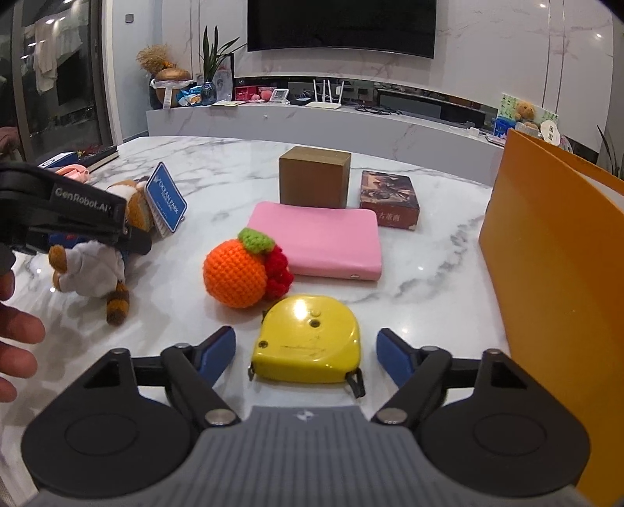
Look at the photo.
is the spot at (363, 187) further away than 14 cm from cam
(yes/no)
Yes
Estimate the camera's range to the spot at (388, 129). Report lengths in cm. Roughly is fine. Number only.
141
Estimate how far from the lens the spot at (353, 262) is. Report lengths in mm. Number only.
198
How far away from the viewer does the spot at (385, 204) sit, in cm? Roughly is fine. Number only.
26
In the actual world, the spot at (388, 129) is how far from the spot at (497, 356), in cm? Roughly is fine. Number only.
157
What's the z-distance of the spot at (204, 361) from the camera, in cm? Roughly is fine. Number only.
10
